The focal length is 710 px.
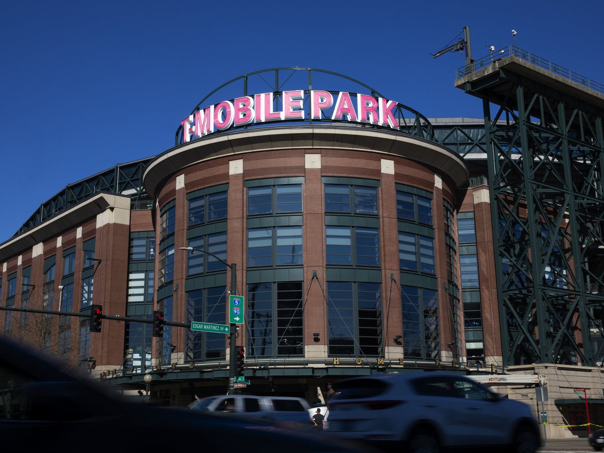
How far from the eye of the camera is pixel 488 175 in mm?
52002

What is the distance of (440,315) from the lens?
153 feet

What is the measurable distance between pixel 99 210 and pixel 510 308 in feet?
108

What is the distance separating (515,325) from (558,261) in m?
7.64

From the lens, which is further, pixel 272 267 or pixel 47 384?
pixel 272 267

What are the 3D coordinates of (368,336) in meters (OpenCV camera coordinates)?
(4.10, 6.77, 43.53)

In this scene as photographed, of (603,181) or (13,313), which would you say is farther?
(13,313)

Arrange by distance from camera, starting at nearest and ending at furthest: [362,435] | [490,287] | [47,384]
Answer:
[47,384] → [362,435] → [490,287]

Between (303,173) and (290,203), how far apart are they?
6.95 ft

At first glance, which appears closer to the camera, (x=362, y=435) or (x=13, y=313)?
(x=362, y=435)

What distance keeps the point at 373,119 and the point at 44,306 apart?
31548mm

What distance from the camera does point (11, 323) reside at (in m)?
61.2

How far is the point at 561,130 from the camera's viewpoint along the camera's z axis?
51976 mm

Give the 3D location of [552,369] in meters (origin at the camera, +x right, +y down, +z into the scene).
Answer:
(15.91, 9.10, 45.08)

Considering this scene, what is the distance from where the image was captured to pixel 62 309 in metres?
60.7

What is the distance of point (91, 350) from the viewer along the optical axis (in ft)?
179

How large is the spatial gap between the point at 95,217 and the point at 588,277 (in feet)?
137

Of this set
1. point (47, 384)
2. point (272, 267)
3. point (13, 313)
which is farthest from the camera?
point (13, 313)

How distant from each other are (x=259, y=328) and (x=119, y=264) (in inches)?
692

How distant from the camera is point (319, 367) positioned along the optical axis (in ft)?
137

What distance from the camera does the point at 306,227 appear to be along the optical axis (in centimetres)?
4457

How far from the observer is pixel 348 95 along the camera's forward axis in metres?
47.7

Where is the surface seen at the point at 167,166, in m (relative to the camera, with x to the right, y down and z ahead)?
(-9.48, -4.24, 50.03)
